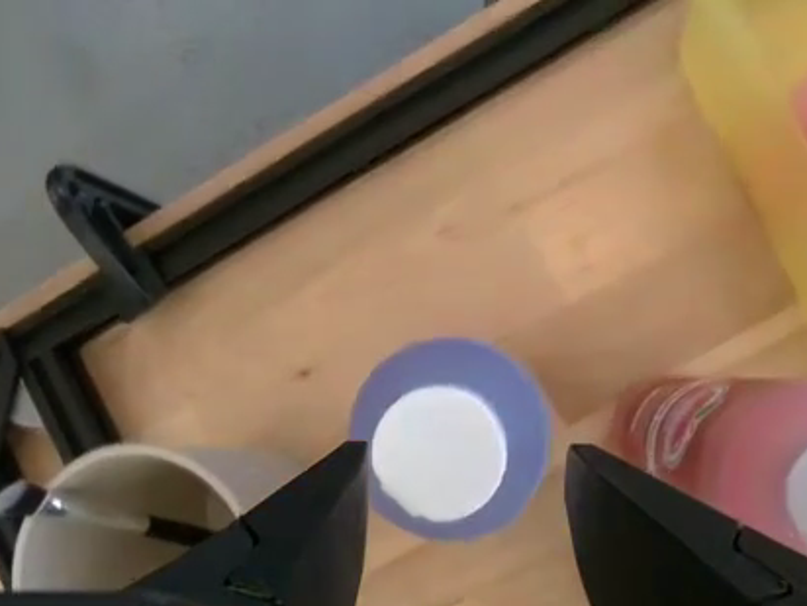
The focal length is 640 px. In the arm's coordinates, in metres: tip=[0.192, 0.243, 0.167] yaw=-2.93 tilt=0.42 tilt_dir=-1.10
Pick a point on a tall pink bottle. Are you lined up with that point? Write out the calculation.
Tall pink bottle: pixel (794, 471)
Going straight down, the gripper lands at: (468, 461)
Gap right in the image ~ 0.069 m
Gap up in the image ~ -0.005 m
Image right, in the arm's axes = (cos(yaw), sin(yaw)) = (cos(-2.93), sin(-2.93)) = (-0.978, -0.210)
Image up, in the arm's axes = (-sin(yaw), cos(yaw)) = (0.210, -0.978)
Move = gap right * image right + gap up * image up = 0.069 * (-0.978, -0.210) + (-0.005) * (0.210, -0.978) = (-0.069, -0.010) m
New position = tip + move = (0.192, 0.243) + (-0.069, -0.010) = (0.123, 0.233) m
Distance to move = sqrt((-0.069)**2 + (-0.010)**2) = 0.070 m
Lined up (within 0.02 m)? 0.070 >= 0.02, so no
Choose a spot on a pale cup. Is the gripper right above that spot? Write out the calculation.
Pale cup: pixel (138, 518)
Going straight down, the gripper lands at: (468, 461)
Gap right in the image ~ -0.120 m
Gap up in the image ~ -0.030 m
Image right, in the arm's axes = (cos(yaw), sin(yaw)) = (cos(-2.93), sin(-2.93)) = (-0.978, -0.210)
Image up, in the arm's axes = (-sin(yaw), cos(yaw)) = (0.210, -0.978)
Move = gap right * image right + gap up * image up = -0.120 * (-0.978, -0.210) + (-0.030) * (0.210, -0.978) = (0.111, 0.055) m
New position = tip + move = (0.192, 0.243) + (0.111, 0.055) = (0.303, 0.298) m
Distance to move = sqrt(0.111**2 + 0.055**2) = 0.124 m
Lined up (within 0.02 m)? 0.124 >= 0.02, so no
